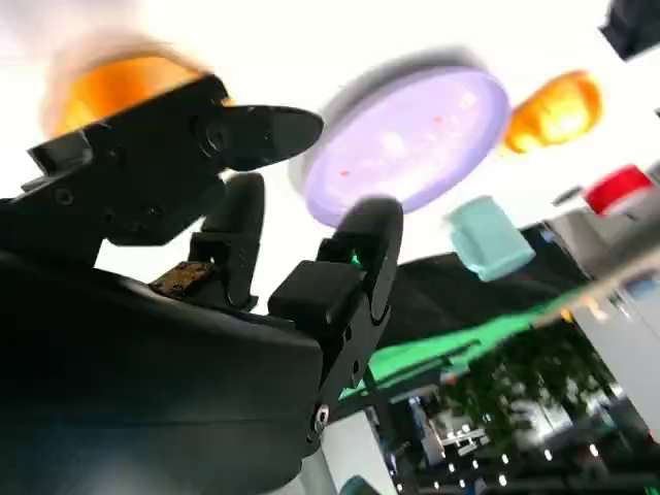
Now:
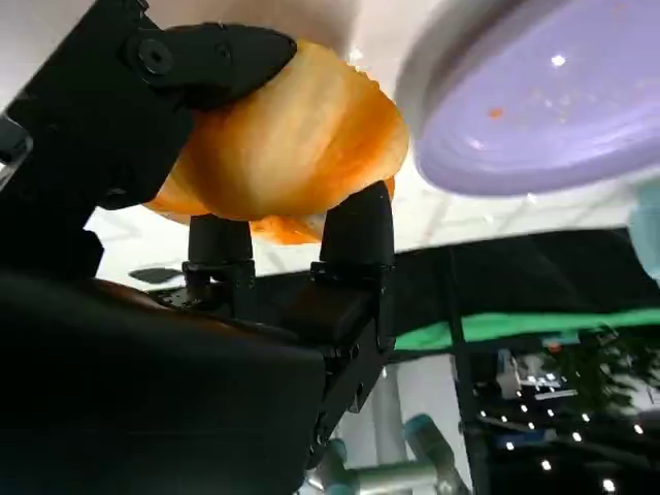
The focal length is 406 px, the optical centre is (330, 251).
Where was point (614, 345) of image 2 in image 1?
[504, 377]
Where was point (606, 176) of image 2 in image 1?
[421, 206]
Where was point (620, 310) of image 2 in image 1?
[481, 323]
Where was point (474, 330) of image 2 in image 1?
[379, 367]
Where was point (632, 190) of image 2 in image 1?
[448, 220]
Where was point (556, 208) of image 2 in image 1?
[406, 241]
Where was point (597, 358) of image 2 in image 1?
[494, 390]
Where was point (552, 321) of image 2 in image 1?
[436, 345]
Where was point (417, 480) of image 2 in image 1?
out of view
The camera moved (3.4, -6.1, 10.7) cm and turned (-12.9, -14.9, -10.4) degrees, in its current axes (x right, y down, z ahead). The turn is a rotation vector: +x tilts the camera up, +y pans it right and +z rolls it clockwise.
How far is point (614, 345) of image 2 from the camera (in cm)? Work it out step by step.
Same point in image 1: (504, 377)
Lens distortion: small
Corrected for the turn = (504, 377) rotated by (12.9, 14.9, 10.4) degrees = (611, 335)
Shift in y = 335 − 345 = -10 px
Pixels from centre = 335 − 251 = 84 px
Depth = (focal length × move down − pixels from centre × move ahead) ÷ shift = (406 × (-6.1) − 84 × 10.7) ÷ (-10) = (-2476.6 − 898.8) ÷ (-10) = -3375.4 ÷ (-10) = 337.5 cm
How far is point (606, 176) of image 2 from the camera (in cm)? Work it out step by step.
Same point in image 1: (421, 206)
Lens distortion: small
Corrected for the turn = (421, 206) rotated by (12.9, 14.9, 10.4) degrees = (567, 130)
Shift in y = 130 − 176 = -46 px
Pixels from centre = 130 − 251 = -121 px
Depth = (focal length × move down − pixels from centre × move ahead) ÷ shift = (406 × (-6.1) − (-121) × 10.7) ÷ (-46) = (-2476.6 − (-1294.7)) ÷ (-46) = -1181.9 ÷ (-46) = 25.7 cm
